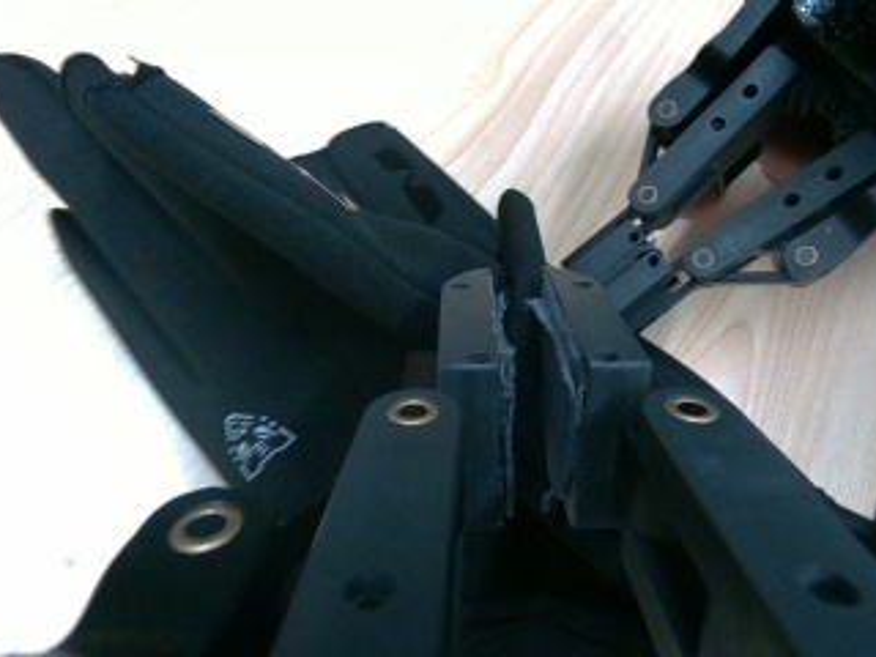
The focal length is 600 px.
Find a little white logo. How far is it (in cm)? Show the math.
Pixel: (258, 436)
Endpoints: (232, 456), (272, 419)
Size in the image = sqrt((272 - 232)**2 + (456 - 419)**2) = 54 px
True size ~ 1.3 cm
Distance = focal length * true size / size in the image = 600 * 1.3 / 54 = 14.4 cm
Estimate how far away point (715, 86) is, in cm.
15.2
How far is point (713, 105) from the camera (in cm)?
14.9
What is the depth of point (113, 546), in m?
0.135
